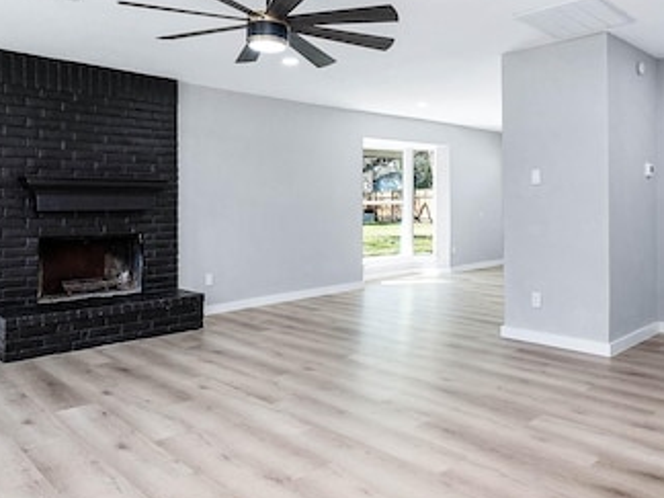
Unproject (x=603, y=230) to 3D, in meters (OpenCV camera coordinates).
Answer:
(2.04, -0.15, 4.34)

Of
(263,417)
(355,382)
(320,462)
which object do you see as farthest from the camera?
(355,382)

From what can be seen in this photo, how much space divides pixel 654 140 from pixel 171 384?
448 centimetres

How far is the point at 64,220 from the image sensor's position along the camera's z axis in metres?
5.07

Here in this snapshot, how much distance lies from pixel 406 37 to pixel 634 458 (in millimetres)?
3117

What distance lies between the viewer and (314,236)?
7254 mm

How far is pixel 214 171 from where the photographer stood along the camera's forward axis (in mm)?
6191

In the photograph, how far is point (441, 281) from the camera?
826 centimetres

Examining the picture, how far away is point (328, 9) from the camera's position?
360cm

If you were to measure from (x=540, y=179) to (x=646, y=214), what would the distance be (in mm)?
1046

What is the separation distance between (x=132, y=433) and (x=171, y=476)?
56 centimetres

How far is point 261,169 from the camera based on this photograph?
6619 millimetres

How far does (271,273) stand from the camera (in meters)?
6.79

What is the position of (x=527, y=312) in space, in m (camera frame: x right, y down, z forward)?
(1.63, 0.51, 4.87)

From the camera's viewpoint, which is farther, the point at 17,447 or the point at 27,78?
the point at 27,78

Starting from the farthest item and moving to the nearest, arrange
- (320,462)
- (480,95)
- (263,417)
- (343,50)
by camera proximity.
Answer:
1. (480,95)
2. (343,50)
3. (263,417)
4. (320,462)

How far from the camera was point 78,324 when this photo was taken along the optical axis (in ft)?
15.5

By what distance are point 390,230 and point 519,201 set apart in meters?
4.77

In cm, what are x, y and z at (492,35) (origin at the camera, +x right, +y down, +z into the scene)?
(123, -163, 429)

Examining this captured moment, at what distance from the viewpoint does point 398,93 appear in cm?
647

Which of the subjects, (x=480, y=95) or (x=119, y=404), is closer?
(x=119, y=404)

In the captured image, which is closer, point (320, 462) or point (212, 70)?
point (320, 462)

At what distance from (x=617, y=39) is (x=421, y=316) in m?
3.09
